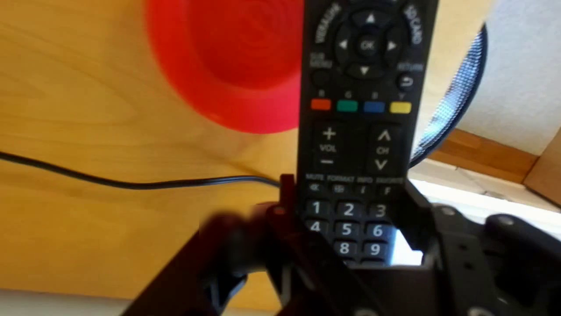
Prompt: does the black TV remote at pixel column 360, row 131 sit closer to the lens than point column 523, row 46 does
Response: Yes.

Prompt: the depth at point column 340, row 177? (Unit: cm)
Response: 14.2 cm.

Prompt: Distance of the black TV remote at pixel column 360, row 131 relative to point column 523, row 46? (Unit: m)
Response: 1.274 m.

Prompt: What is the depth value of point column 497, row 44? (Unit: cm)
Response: 105.8 cm.

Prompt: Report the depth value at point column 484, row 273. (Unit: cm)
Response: 8.5 cm.

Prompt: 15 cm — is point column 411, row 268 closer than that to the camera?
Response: Yes.

